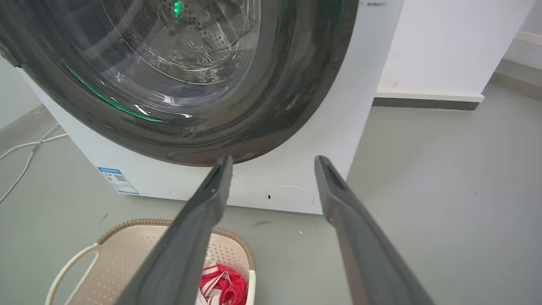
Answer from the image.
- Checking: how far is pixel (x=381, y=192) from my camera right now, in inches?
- From the lens, pixel (x=381, y=192) is about 23.5 in away.
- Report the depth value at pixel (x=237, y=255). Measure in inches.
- From the lens, pixel (x=237, y=255) is about 15.2 in away.
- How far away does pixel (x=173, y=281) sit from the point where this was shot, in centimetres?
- From the lens, pixel (x=173, y=281) is about 6.1 cm away.
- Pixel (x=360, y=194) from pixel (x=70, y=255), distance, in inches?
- As the crow flies, pixel (x=360, y=194) to pixel (x=70, y=255) is 30.9 in.
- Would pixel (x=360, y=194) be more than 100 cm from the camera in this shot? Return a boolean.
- false
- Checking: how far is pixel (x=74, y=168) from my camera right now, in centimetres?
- The range from the camera to pixel (x=74, y=168) is 74.2 cm.
